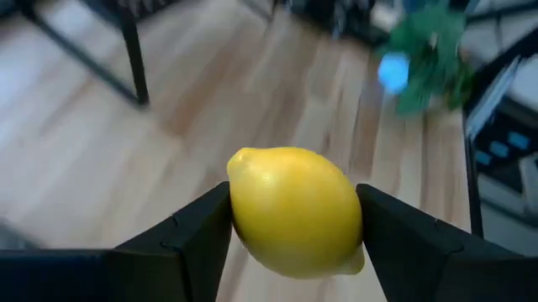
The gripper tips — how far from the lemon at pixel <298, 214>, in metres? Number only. 0.028
